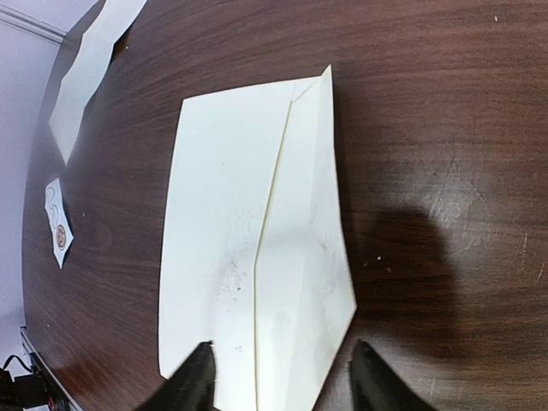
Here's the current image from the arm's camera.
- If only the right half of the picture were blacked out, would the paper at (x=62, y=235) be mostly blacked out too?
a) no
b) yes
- a
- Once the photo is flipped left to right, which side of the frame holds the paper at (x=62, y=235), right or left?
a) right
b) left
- a
